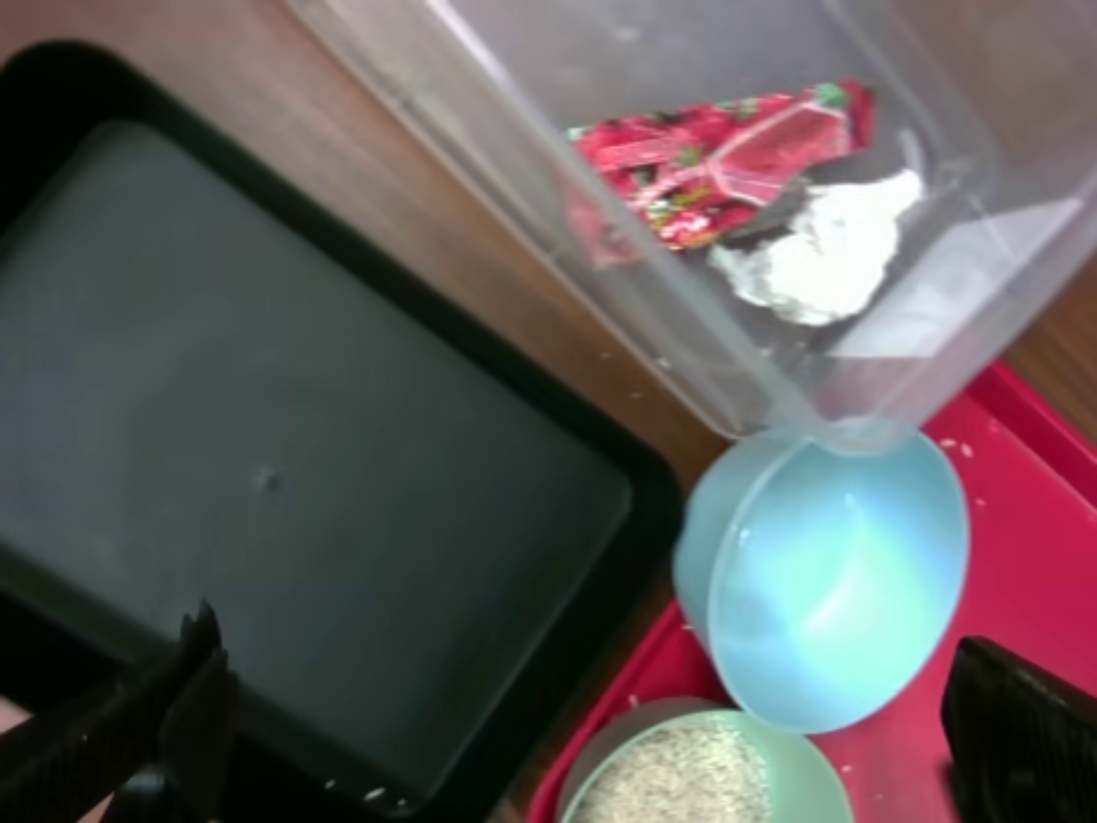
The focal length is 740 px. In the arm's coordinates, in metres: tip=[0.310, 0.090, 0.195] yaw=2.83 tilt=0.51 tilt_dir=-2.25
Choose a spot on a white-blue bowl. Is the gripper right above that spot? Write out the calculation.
White-blue bowl: at (826, 538)
Spot straight below the gripper: (487, 507)
Offset right in the picture: about 0.146 m
Offset up in the picture: about -0.016 m
Picture right, in the arm's axes = (cos(yaw), sin(yaw)) = (cos(2.83), sin(2.83)) = (-0.952, 0.307)
Picture up, in the arm's axes = (-sin(yaw), cos(yaw)) = (-0.307, -0.952)
Move = offset right * picture right + offset up * picture up = 0.146 * (-0.952, 0.307) + (-0.016) * (-0.307, -0.952) = (-0.134, 0.060) m
Target = tip + move = (0.310, 0.090) + (-0.134, 0.060) = (0.176, 0.150) m
Length of the move = sqrt((-0.134)^2 + 0.060^2) = 0.147 m
Lined up (within 0.02 m)? 0.147 >= 0.02, so no
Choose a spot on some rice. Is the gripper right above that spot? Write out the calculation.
Rice: at (689, 778)
Spot straight below the gripper: (487, 507)
Offset right in the picture: about 0.081 m
Offset up in the picture: about -0.109 m
Picture right, in the arm's axes = (cos(yaw), sin(yaw)) = (cos(2.83), sin(2.83)) = (-0.952, 0.307)
Picture up, in the arm's axes = (-sin(yaw), cos(yaw)) = (-0.307, -0.952)
Move = offset right * picture right + offset up * picture up = 0.081 * (-0.952, 0.307) + (-0.109) * (-0.307, -0.952) = (-0.044, 0.129) m
Target = tip + move = (0.310, 0.090) + (-0.044, 0.129) = (0.266, 0.219) m
Length of the move = sqrt((-0.044)^2 + 0.129^2) = 0.136 m
Lined up (within 0.02 m)? 0.136 >= 0.02, so no
